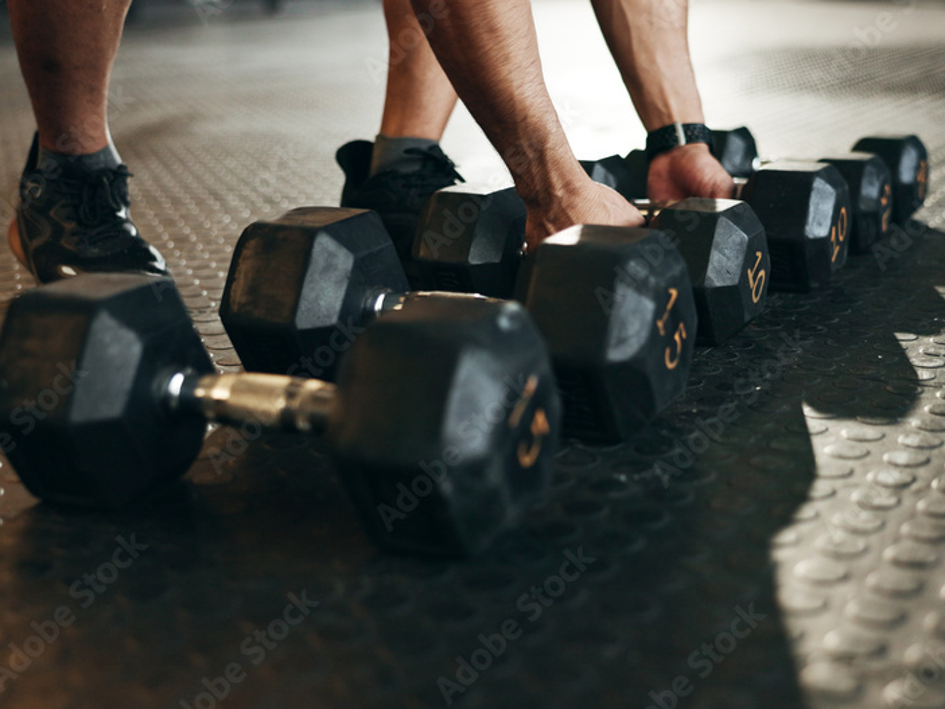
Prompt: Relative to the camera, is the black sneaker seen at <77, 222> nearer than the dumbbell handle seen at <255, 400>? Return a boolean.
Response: false

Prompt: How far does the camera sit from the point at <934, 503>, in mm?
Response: 757 mm

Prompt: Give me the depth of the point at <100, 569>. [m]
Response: 0.71 m

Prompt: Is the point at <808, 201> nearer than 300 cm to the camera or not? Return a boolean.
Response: true

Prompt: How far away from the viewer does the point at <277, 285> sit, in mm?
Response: 867 mm

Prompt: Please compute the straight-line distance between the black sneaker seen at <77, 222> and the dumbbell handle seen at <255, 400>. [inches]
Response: 21 in

